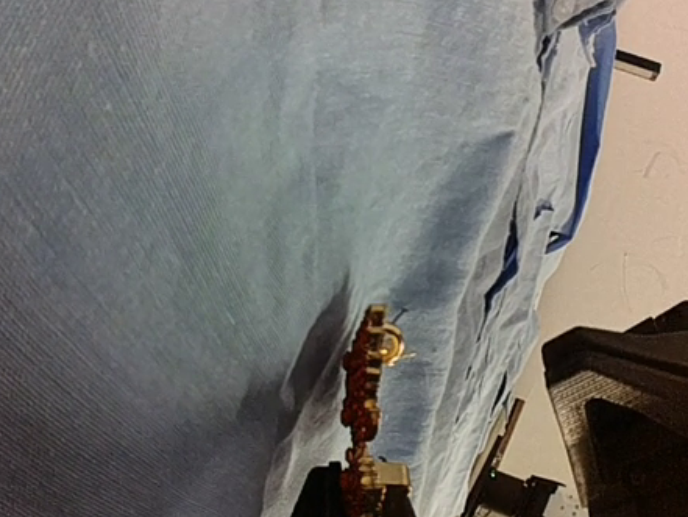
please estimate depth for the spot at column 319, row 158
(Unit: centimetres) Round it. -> 7 cm.
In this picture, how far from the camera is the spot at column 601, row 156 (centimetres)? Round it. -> About 71 cm from the camera.
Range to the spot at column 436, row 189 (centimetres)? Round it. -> It's about 11 cm away.
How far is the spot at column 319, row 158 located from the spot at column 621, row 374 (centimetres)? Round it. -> It's about 12 cm.
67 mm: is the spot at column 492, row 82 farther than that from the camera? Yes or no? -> Yes.
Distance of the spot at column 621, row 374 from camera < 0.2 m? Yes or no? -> Yes.
